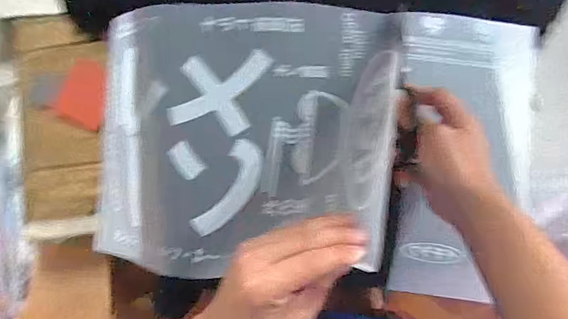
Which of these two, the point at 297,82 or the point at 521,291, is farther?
the point at 297,82

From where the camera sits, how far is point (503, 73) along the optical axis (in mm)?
474

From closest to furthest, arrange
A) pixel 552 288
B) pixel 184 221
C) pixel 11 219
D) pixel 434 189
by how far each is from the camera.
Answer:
pixel 552 288 → pixel 434 189 → pixel 184 221 → pixel 11 219

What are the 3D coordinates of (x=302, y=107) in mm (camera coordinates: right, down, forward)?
(20, -58, 476)

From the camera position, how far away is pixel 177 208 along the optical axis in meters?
0.472

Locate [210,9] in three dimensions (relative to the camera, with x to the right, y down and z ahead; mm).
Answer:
(-87, -174, 492)

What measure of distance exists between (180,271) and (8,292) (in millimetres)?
416

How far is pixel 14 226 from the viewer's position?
702 mm

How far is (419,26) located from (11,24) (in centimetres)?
65.2

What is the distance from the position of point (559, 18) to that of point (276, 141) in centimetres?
43.8

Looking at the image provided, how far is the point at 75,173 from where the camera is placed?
643 millimetres

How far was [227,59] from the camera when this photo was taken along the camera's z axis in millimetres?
487

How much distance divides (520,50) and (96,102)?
57.5cm

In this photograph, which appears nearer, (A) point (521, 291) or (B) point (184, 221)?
(A) point (521, 291)

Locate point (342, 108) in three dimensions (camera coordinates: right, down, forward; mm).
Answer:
(62, -55, 457)

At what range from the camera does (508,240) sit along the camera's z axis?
0.351 metres

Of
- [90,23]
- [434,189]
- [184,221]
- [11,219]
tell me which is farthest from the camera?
[11,219]

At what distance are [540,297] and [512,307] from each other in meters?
0.023

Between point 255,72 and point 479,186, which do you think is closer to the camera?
point 479,186

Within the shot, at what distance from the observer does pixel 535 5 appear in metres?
0.601

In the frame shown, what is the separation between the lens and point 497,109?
478mm

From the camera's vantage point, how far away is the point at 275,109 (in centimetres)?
48.0

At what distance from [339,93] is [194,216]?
0.209m
